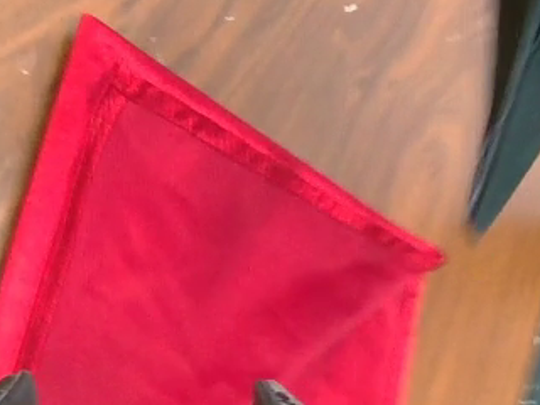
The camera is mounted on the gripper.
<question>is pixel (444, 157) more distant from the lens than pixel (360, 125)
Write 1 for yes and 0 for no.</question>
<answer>1</answer>
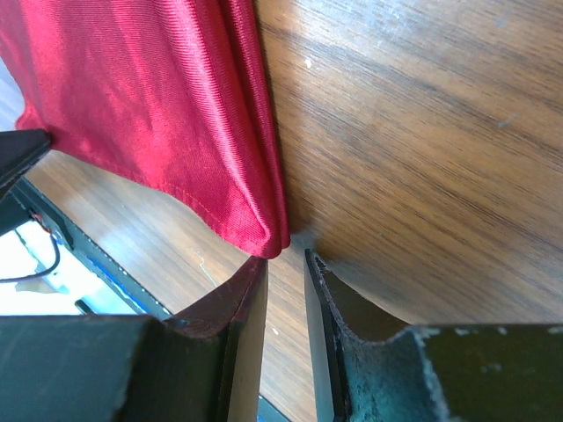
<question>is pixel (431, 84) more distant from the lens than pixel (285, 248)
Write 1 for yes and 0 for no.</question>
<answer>0</answer>
